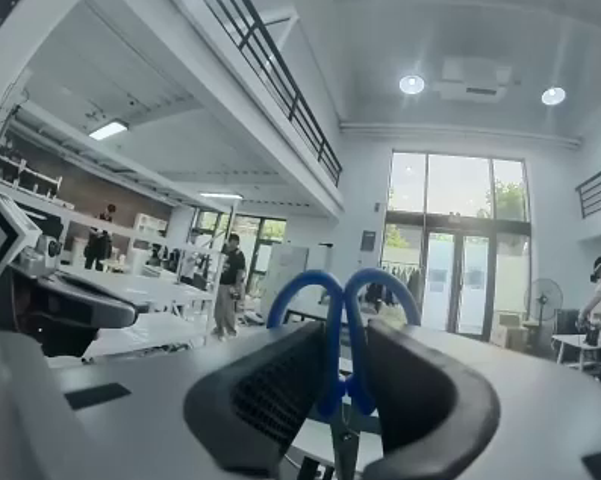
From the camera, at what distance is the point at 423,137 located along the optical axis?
4737 millimetres

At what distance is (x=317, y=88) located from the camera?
156.52 inches

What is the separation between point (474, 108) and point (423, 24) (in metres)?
2.543

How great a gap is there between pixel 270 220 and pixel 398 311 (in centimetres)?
400.0

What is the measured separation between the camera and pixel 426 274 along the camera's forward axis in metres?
4.463

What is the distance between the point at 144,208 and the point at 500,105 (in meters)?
10.426

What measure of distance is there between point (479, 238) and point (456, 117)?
302.1 cm

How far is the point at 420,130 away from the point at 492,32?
2.711m

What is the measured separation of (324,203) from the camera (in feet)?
14.121

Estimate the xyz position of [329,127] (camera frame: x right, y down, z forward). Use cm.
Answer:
(59.0, -253.6, 474.0)

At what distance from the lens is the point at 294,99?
3033mm

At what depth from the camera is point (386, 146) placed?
512.4cm

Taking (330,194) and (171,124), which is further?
(330,194)

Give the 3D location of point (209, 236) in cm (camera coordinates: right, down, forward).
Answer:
(-284.4, -5.4, 715.0)

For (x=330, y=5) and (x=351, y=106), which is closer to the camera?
(x=330, y=5)

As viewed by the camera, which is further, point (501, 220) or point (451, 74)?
point (501, 220)

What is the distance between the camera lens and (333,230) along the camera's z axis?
17.339ft

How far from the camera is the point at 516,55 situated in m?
2.315

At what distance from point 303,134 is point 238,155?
1164 mm

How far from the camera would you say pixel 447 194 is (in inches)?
176.29

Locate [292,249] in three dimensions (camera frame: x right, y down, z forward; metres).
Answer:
(-0.174, 0.206, 5.176)

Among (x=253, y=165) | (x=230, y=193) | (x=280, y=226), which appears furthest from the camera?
(x=280, y=226)

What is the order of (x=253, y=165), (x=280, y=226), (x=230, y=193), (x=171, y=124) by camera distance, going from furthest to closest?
1. (x=280, y=226)
2. (x=230, y=193)
3. (x=253, y=165)
4. (x=171, y=124)
